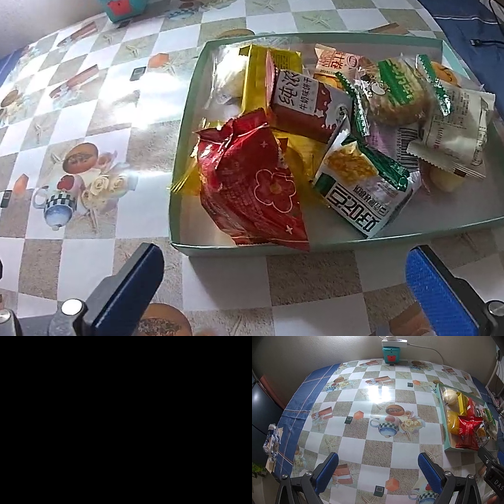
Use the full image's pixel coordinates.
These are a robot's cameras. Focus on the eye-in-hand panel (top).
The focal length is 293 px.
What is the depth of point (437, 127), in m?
0.191
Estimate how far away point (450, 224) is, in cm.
20.9
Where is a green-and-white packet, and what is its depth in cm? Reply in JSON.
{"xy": [365, 191], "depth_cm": 18.9}
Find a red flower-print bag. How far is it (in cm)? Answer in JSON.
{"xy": [253, 187], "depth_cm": 16.4}
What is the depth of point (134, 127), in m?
0.278
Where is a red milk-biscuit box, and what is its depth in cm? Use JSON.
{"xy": [306, 106], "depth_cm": 20.0}
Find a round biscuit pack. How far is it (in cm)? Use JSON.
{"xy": [403, 94], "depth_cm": 18.8}
